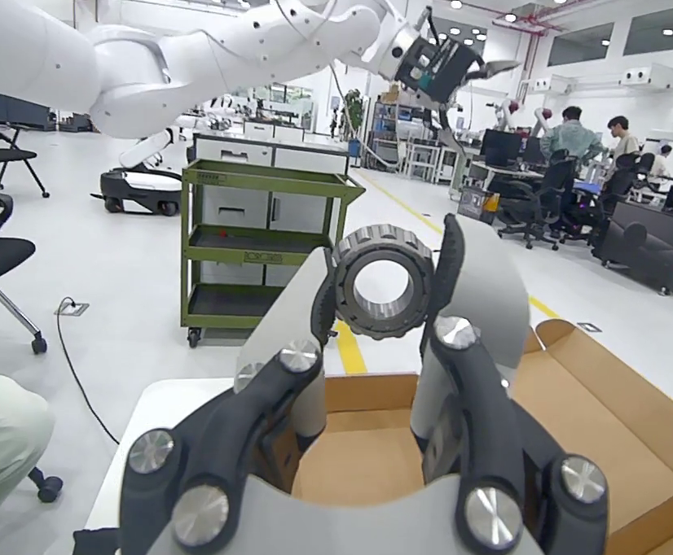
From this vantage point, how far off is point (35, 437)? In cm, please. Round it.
~77 centimetres
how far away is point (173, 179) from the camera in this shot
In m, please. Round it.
~3.34 metres
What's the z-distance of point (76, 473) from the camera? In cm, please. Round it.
~112 centimetres
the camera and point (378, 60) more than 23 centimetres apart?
yes
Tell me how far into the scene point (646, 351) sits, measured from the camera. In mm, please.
~1967 millimetres
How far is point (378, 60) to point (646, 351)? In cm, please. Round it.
~230 centimetres
